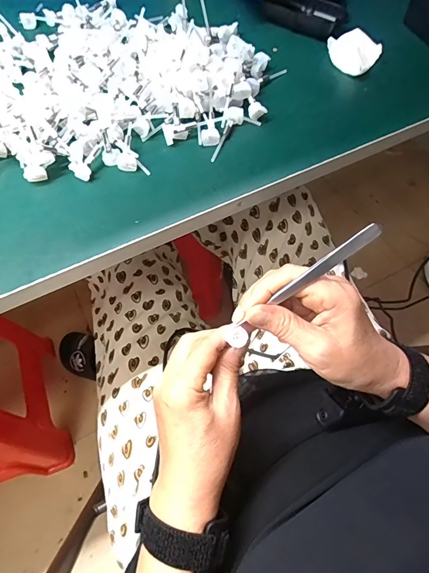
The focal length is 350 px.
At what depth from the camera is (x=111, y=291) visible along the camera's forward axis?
21.45 inches

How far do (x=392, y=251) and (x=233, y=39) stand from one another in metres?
0.912

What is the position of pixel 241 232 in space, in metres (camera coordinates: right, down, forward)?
(0.041, -0.080, 0.531)

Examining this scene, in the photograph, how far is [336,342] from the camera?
251mm

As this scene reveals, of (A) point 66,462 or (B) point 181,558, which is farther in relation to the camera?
(A) point 66,462

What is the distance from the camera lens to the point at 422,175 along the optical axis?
1.207 metres

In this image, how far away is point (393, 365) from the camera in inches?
10.46

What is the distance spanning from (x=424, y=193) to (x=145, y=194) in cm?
120.9

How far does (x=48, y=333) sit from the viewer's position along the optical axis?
1009 mm

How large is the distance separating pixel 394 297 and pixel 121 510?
0.944 m

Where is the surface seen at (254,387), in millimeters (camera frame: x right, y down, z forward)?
(50, 124, 435)

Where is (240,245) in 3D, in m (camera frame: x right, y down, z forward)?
(0.040, -0.063, 0.536)

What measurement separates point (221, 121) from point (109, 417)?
36.4cm

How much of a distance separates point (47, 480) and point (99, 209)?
794 mm

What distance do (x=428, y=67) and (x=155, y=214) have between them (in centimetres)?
38.7

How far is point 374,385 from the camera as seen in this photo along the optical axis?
0.268 metres

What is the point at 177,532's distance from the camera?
0.238 meters

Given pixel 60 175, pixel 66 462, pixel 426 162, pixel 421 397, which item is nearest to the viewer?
pixel 421 397

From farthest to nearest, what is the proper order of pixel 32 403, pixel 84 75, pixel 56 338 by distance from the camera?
pixel 56 338
pixel 32 403
pixel 84 75

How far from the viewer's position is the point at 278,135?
0.380m

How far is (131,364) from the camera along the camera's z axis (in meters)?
0.452

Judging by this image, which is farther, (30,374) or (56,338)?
(56,338)
